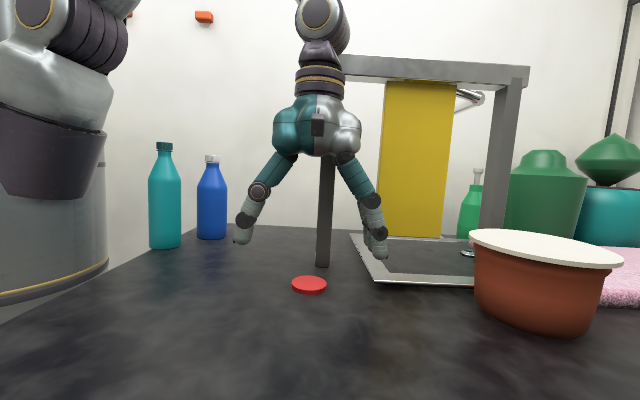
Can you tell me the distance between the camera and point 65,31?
17.90 inches

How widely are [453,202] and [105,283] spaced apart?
3.364 feet

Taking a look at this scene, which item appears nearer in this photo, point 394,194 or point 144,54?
point 394,194

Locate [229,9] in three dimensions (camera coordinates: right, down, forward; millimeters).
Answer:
(-306, -645, 909)

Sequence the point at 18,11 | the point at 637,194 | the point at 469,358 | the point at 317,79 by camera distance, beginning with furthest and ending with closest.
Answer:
the point at 637,194 → the point at 18,11 → the point at 317,79 → the point at 469,358

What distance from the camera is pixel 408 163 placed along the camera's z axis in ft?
1.780

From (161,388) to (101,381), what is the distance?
0.186 feet

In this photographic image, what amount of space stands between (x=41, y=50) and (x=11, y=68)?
0.174 feet

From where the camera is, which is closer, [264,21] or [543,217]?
[543,217]

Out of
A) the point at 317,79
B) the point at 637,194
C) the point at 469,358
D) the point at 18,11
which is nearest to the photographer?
the point at 469,358

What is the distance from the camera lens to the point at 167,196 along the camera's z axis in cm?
58.9

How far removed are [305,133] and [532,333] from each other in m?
0.412

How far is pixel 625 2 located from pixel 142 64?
1.685m

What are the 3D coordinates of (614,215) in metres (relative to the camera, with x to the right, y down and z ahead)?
(0.874, 0.046, 0.796)

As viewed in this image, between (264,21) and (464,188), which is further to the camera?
(464,188)

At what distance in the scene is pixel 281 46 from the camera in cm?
92.6

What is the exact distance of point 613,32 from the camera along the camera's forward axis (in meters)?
0.942

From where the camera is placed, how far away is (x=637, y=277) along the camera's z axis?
500 millimetres

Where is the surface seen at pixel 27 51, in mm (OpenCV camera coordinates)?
(-495, -251, 454)

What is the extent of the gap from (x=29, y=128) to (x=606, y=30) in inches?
64.70

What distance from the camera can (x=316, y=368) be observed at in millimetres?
273

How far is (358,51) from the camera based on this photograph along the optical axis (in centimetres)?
93.3

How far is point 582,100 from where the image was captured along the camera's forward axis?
96.7 cm
